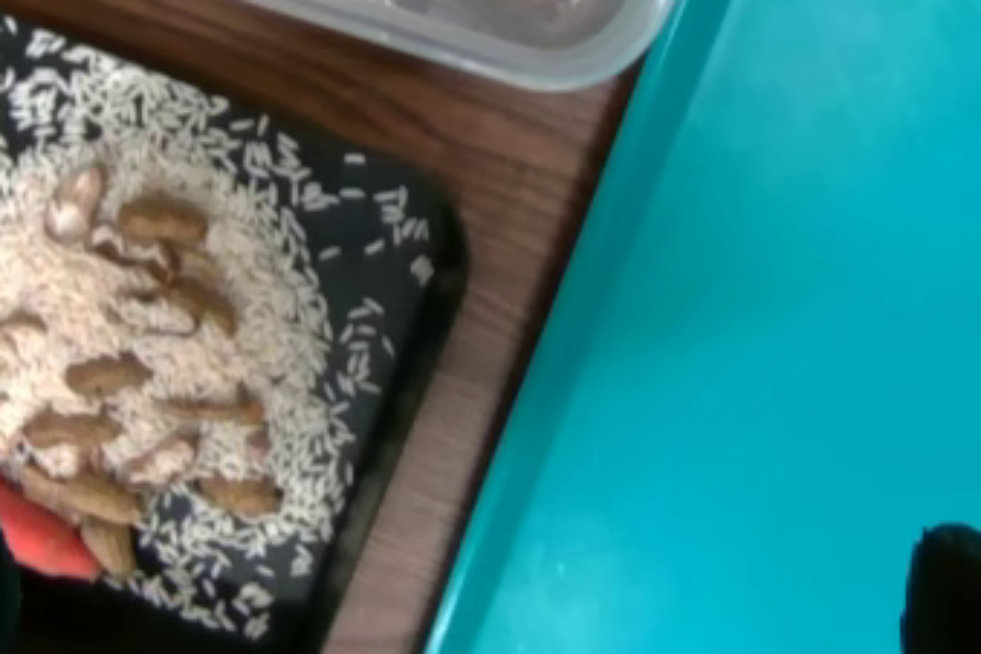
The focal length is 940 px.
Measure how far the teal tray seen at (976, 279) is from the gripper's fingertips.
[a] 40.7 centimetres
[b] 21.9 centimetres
[b]
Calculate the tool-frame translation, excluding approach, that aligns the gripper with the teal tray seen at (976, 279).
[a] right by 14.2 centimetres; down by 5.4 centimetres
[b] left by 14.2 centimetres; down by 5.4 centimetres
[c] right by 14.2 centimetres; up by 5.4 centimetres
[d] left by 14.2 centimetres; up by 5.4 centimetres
[a]
